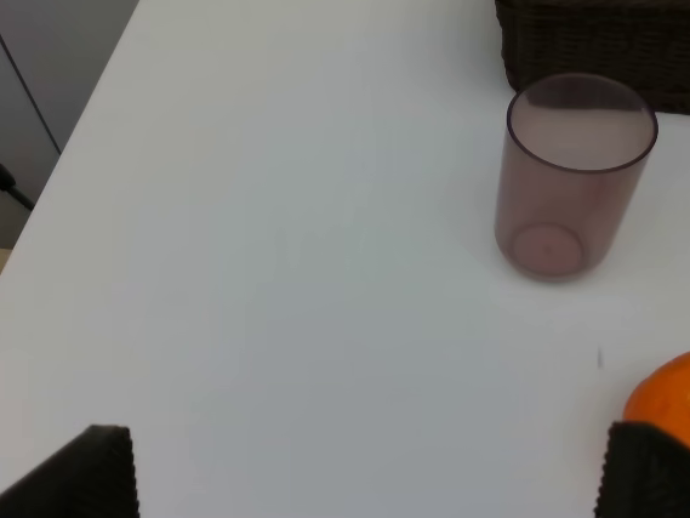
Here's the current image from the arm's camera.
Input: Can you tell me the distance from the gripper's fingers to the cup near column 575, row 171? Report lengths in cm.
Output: about 22 cm
